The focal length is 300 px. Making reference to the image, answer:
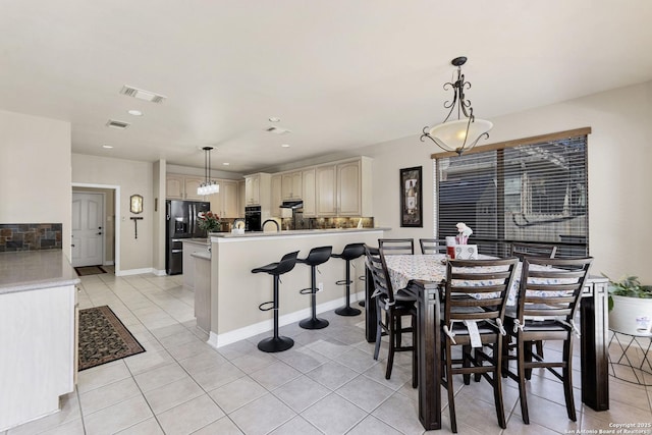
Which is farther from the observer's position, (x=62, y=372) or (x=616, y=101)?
(x=616, y=101)

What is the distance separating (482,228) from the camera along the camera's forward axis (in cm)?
409

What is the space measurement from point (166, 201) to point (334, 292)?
457 centimetres

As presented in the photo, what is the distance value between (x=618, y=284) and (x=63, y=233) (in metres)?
6.16

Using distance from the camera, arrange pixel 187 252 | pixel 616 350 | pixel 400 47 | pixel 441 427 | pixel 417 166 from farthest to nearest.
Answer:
pixel 187 252
pixel 417 166
pixel 616 350
pixel 400 47
pixel 441 427

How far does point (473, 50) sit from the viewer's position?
2.30m

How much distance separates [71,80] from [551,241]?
5316 mm

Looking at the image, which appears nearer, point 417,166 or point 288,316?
point 288,316

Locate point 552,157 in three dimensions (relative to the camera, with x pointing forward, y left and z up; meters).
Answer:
(3.48, -2.66, 0.71)

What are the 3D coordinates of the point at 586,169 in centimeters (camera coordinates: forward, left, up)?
(324, -285, 52)

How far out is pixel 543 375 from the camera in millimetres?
2455

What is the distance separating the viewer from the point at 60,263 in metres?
2.68

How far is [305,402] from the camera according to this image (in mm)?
2096

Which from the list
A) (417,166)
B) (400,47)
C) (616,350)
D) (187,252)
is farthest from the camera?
(187,252)

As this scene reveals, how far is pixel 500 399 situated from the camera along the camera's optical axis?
1.84m

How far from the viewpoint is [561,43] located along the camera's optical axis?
2223 mm

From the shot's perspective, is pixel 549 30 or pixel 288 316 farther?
pixel 288 316

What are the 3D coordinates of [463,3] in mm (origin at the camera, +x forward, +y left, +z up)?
(1800, -833, 1300)

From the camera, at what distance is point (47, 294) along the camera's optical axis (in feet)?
6.39

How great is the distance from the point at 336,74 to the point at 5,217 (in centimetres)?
416

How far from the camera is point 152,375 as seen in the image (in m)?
2.47

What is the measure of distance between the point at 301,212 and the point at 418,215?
263cm

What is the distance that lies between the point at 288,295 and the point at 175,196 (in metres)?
4.74
